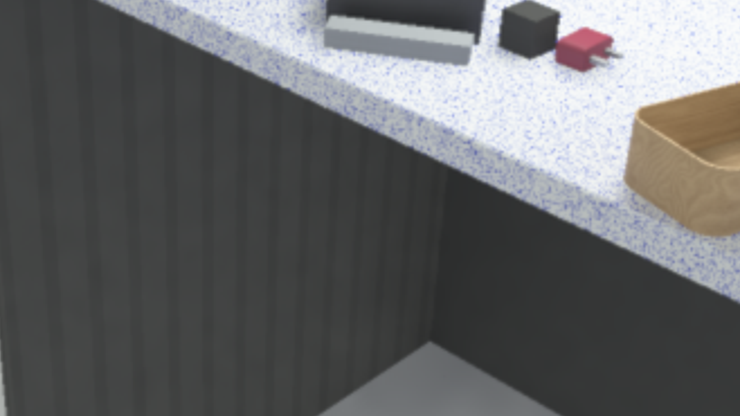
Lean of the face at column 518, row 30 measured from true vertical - 1°
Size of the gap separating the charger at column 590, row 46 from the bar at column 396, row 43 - 6.5 cm
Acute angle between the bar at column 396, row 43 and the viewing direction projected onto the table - 81°
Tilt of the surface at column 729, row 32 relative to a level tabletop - 0°
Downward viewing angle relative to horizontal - 31°
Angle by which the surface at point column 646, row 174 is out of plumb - 0°
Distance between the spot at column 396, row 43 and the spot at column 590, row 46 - 15.0 cm
